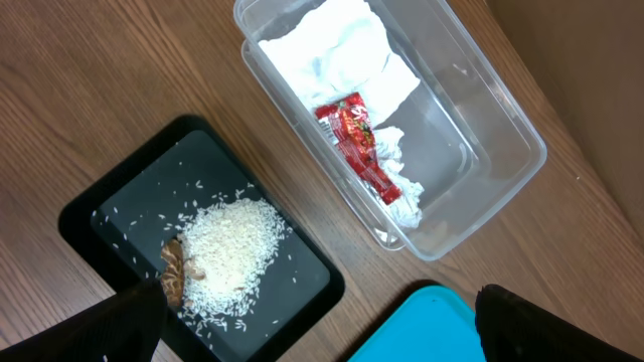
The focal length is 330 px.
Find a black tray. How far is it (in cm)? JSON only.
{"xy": [91, 216], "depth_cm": 36.5}
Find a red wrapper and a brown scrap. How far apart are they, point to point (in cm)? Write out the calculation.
Red wrapper: at (357, 141), depth ≈ 37.3 cm
Brown scrap: at (173, 266), depth ≈ 35.8 cm
Difference across the image ≈ 24.8 cm
Depth difference = 37.3 - 35.8 = 1.5 cm
Straight-line distance = √(difference across the image² + depth difference²) = √(24.8² + 1.5²) = 24.8 cm
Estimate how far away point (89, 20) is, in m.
0.371
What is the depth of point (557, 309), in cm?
46.2
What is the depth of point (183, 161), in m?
0.383
